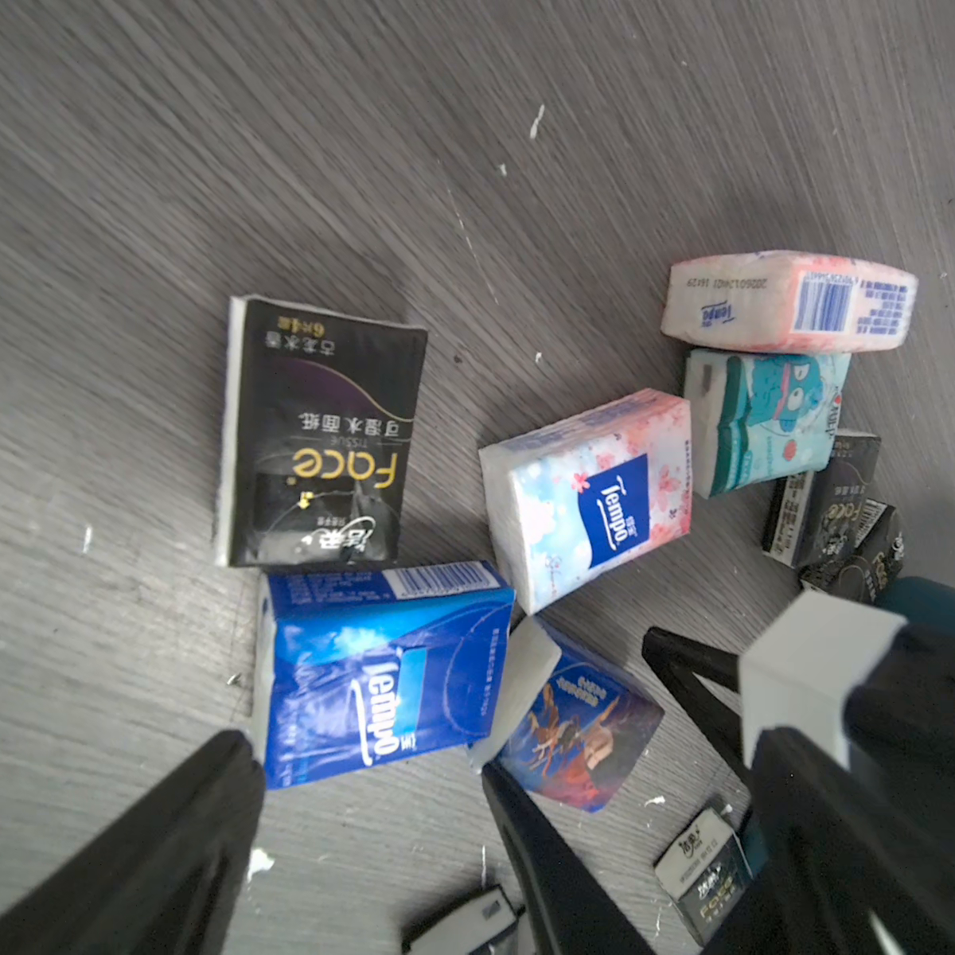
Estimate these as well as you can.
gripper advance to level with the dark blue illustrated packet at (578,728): 7.0 cm
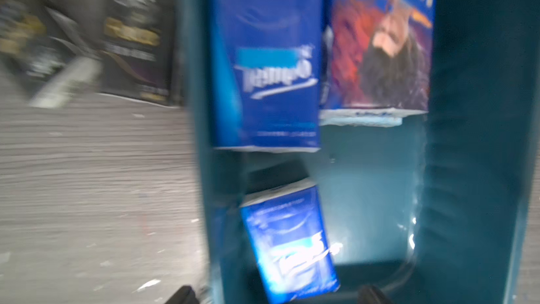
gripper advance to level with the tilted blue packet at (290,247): 4.3 cm
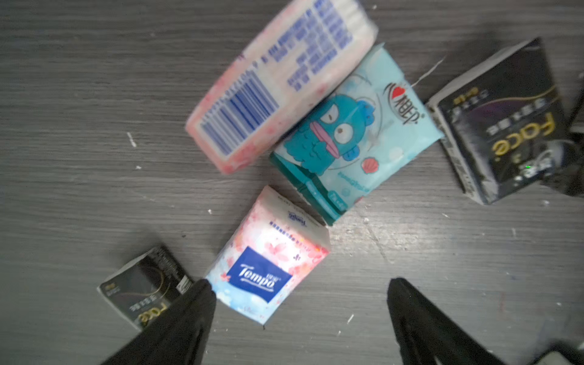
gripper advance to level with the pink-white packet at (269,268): 2.4 cm
